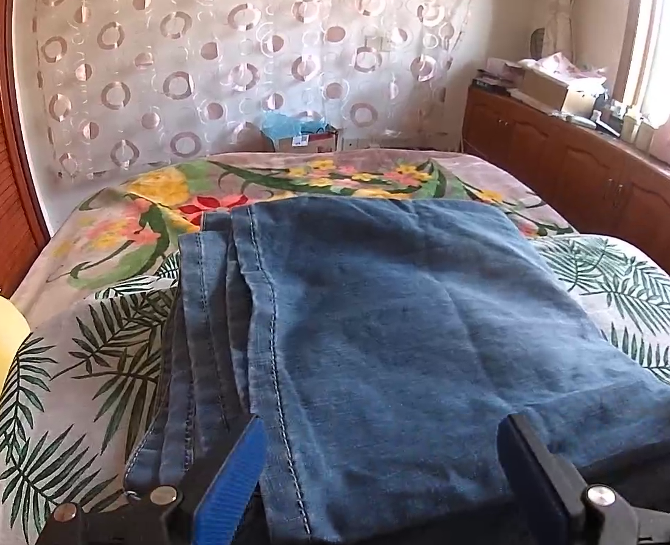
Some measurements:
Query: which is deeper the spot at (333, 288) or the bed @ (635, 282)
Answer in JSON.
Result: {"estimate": "bed @ (635, 282)"}
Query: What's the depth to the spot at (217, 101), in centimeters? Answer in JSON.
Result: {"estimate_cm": 160.8}
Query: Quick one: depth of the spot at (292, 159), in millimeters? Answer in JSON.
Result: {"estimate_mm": 1218}
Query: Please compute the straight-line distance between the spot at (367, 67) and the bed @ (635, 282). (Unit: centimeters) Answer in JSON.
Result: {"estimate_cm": 176.7}
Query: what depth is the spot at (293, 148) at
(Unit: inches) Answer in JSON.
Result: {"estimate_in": 64.3}
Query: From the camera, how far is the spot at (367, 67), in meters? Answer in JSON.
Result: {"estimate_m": 1.703}
